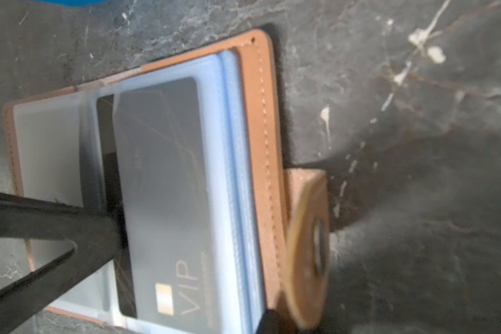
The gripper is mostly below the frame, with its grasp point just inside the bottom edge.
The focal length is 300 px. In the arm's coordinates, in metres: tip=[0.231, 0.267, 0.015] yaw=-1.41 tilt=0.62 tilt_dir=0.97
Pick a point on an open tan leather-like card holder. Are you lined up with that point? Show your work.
Open tan leather-like card holder: at (256, 128)
Spot straight below the gripper: (285, 324)
Error right in the picture ≈ -0.010 m
Error up in the picture ≈ 0.058 m
Picture right, in the arm's axes = (cos(yaw), sin(yaw)) = (cos(-1.41), sin(-1.41)) = (0.160, -0.987)
Picture up, in the arm's axes = (-sin(yaw), cos(yaw)) = (0.987, 0.160)
Move = error right * picture right + error up * picture up = -0.010 * (0.160, -0.987) + 0.058 * (0.987, 0.160) = (0.056, 0.019) m
Goal = tip + move = (0.231, 0.267) + (0.056, 0.019) = (0.287, 0.286) m
Distance to move = sqrt(0.056^2 + 0.019^2) = 0.059 m
Lined up (within 0.02 m)? 0.059 >= 0.02, so no
